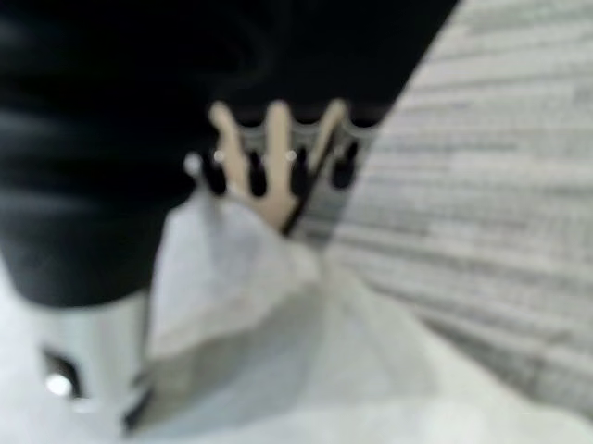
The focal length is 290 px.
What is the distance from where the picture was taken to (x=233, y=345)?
115 mm

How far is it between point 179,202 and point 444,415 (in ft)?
0.41

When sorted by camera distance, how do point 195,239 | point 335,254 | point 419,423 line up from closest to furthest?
point 419,423 < point 195,239 < point 335,254

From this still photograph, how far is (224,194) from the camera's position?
5.92 inches

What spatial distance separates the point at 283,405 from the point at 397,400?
0.150ft

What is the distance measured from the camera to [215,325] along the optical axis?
118 mm

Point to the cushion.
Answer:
[324, 351]

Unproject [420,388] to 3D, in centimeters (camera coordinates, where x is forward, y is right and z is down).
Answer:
(12.1, 5.7, 6.3)

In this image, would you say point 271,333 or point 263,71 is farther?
point 271,333

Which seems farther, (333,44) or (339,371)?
(339,371)

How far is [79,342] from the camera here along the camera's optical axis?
0.193ft

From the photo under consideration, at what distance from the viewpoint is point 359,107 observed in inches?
3.35

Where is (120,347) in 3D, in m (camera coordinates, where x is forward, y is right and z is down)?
(0.064, -0.035, 0.024)

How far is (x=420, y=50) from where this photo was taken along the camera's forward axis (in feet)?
0.22

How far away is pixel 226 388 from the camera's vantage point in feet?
0.33

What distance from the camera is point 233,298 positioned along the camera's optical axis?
0.419 feet

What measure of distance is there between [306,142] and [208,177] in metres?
0.05

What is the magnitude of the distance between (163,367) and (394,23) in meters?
0.12
